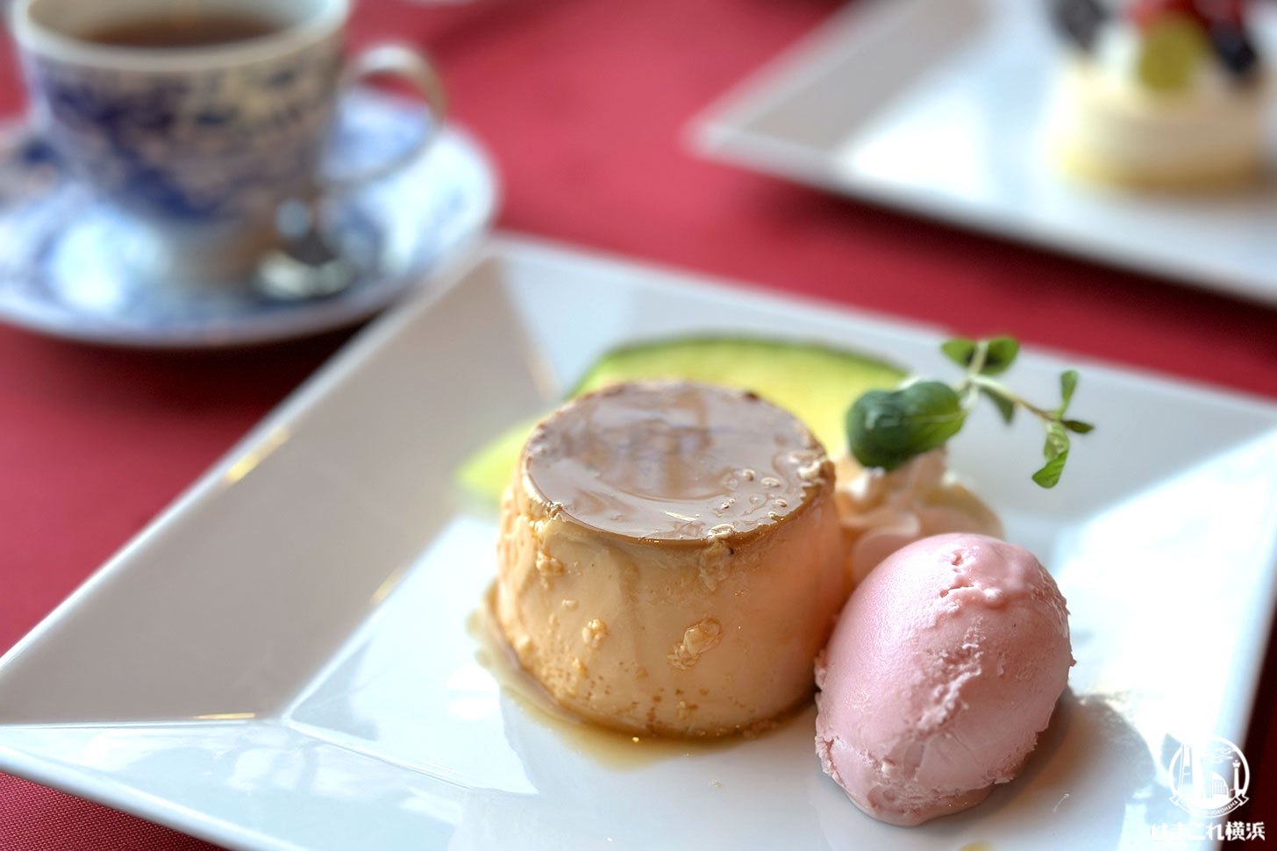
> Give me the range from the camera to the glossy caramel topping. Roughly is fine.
Close to 36 centimetres.
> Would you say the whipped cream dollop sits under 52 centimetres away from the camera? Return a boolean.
true
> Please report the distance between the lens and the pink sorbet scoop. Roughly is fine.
About 33 centimetres.
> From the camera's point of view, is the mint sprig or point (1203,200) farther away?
Point (1203,200) sits farther back.
